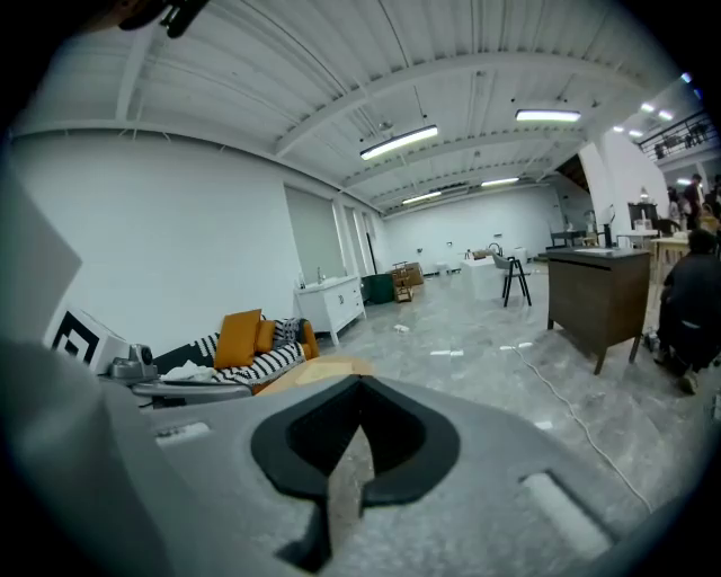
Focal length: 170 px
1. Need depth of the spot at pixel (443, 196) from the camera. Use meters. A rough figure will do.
about 4.3 m
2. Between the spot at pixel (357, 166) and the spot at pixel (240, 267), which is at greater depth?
the spot at pixel (357, 166)
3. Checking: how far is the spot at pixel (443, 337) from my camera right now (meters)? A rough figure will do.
about 1.7 m
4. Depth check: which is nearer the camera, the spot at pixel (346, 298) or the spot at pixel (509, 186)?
the spot at pixel (346, 298)
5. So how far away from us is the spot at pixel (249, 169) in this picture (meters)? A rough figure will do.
about 1.6 m
